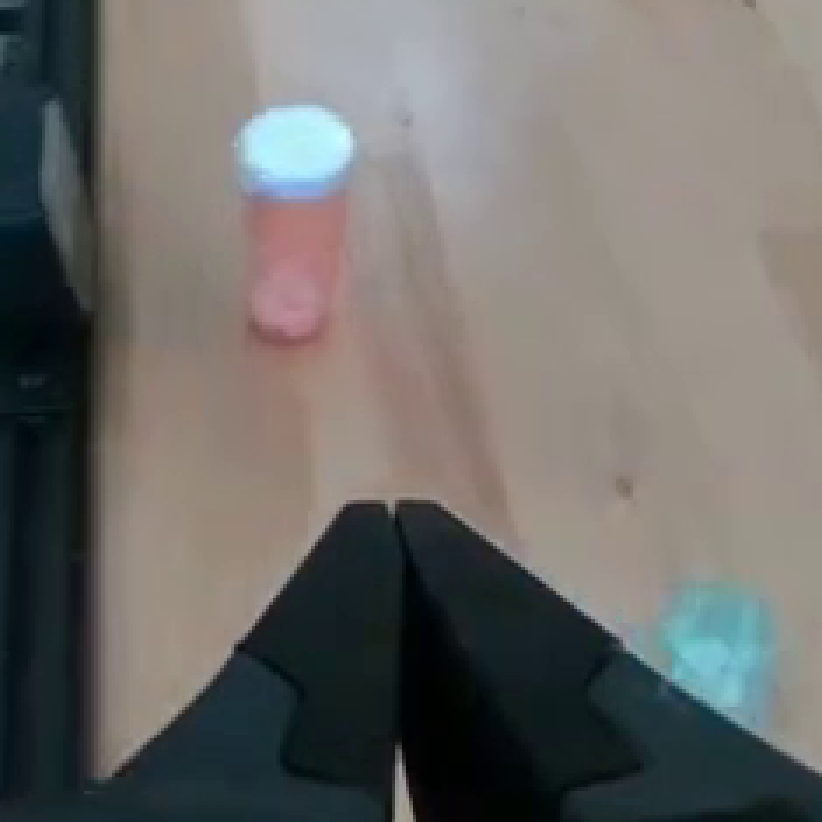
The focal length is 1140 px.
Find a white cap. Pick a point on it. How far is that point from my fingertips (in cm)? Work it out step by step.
Where the fingertips would meet: pixel (422, 546), depth ≈ 10.9 cm
White cap: pixel (295, 141), depth ≈ 26.3 cm
Ahead = object depth − fingertip depth = 26.3 − 10.9 = 15.4 cm
Right of the fingertips ≈ -1.4 cm
Down from the fingertips ≈ -6.8 cm
Total distance = √(ahead² + right² + down²) = √(15.4² + (-1.4)² + (-6.8)²) = 16.9 cm
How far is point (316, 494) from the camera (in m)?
0.275
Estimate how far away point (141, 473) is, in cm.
28.0
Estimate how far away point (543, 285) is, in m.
0.320
